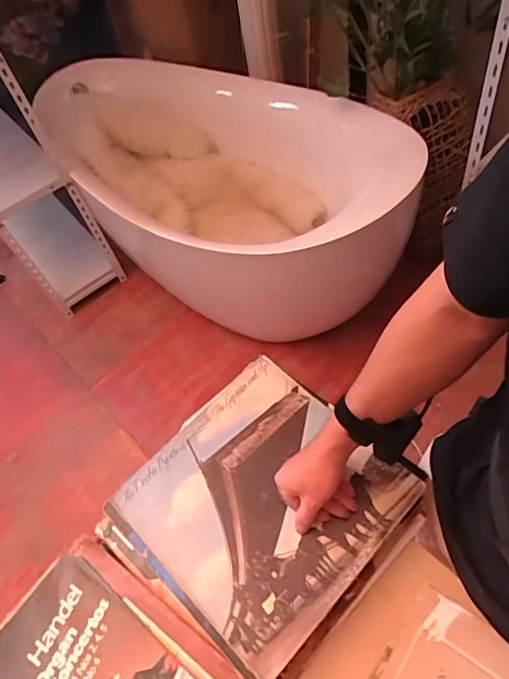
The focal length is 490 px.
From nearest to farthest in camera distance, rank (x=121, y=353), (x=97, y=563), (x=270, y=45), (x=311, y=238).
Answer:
(x=97, y=563) → (x=311, y=238) → (x=121, y=353) → (x=270, y=45)

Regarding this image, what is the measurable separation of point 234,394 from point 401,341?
1.071ft

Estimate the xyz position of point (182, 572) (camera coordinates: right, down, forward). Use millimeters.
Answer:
(-93, 300, 629)

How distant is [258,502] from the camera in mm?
675

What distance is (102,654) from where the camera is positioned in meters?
0.597

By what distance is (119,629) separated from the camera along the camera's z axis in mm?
611

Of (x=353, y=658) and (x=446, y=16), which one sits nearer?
(x=353, y=658)

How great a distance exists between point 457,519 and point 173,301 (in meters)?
1.560

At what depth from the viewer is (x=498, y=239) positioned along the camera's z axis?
1.204 feet

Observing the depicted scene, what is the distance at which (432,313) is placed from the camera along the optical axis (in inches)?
18.73

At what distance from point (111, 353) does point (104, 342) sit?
56mm

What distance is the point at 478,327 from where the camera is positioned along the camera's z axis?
458mm

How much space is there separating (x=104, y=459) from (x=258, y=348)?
2.116ft

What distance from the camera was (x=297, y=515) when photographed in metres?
0.634

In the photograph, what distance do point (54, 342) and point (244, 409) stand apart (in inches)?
52.38

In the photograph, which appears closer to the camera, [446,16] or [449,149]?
[446,16]

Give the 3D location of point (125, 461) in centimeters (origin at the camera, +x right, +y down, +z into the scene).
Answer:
(-42.5, 40.0, 160.2)

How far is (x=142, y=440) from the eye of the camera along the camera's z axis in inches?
65.32

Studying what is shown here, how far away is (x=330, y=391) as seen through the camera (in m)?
1.721

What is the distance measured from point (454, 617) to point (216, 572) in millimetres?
302

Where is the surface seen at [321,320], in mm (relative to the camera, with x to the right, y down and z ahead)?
(216, -60, 1579)

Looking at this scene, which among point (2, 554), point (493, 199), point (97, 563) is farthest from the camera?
point (2, 554)

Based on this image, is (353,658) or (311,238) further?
(311,238)
